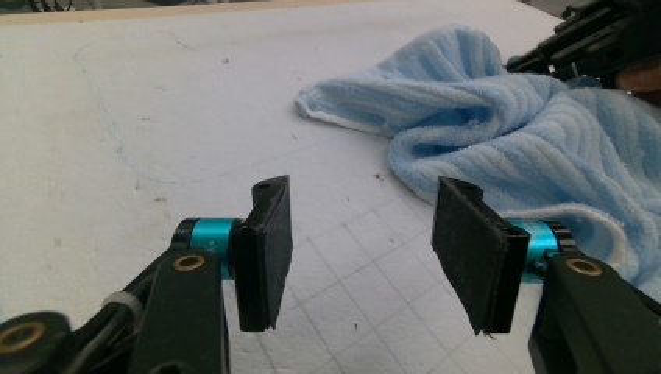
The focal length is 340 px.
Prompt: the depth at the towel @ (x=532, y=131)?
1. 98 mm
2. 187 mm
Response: 2. 187 mm

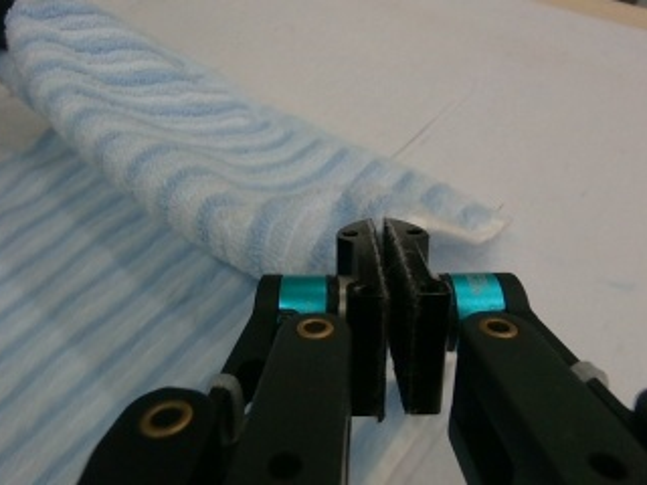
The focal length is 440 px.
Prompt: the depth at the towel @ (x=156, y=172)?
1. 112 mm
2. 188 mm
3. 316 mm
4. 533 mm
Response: 2. 188 mm

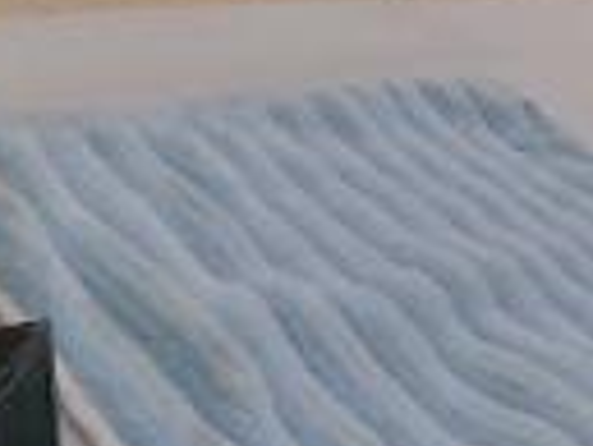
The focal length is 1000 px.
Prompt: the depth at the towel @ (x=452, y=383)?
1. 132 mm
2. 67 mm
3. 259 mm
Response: 3. 259 mm

